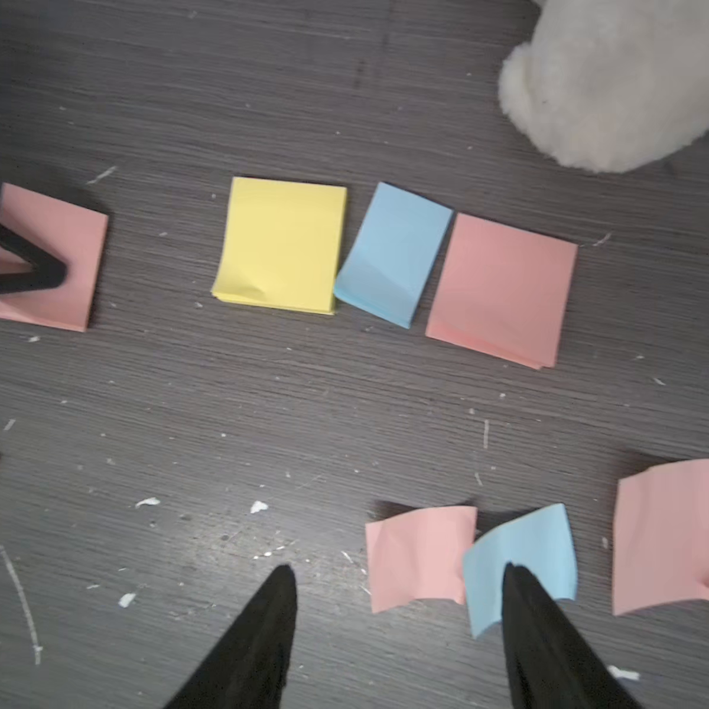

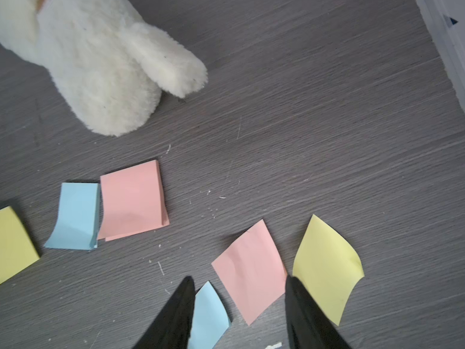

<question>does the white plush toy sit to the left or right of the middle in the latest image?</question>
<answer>left</answer>
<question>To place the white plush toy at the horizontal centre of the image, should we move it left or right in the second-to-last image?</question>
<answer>left</answer>
